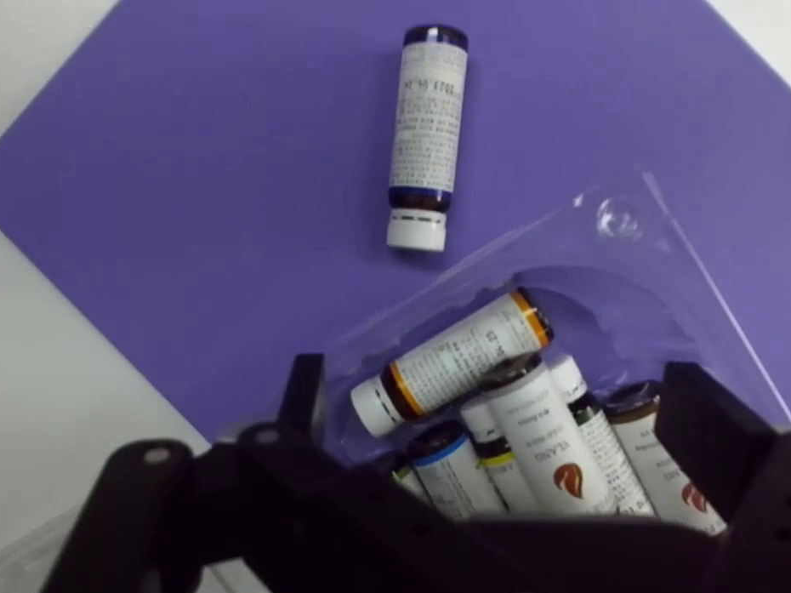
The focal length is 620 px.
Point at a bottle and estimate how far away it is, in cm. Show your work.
Position in the image: (437, 43)
Opposite edges: (395, 134), (457, 140)
Apparent size = sqrt((457 - 395)**2 + (140 - 134)**2) = 62 px
True size ~ 2.3 cm
Depth = focal length * true size / apparent size = 620 * 2.3 / 62 = 23.0 cm
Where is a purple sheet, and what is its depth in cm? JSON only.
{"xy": [180, 179], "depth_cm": 25.5}
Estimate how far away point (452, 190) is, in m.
0.25
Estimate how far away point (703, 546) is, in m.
0.09
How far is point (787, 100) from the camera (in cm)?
23.5
